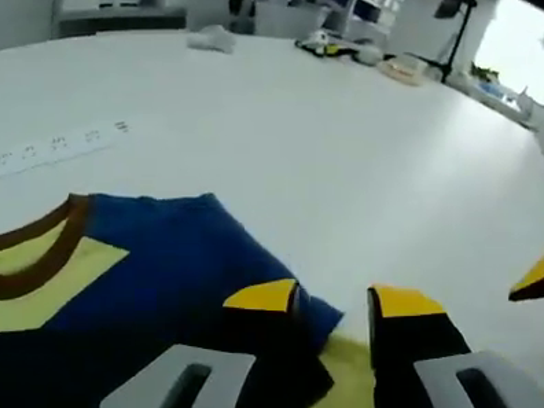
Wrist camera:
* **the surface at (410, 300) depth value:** 8.7 cm
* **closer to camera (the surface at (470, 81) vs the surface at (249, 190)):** the surface at (249, 190)
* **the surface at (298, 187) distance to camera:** 29.8 cm
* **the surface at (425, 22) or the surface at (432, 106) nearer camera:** the surface at (432, 106)
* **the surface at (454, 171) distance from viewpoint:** 41.7 cm
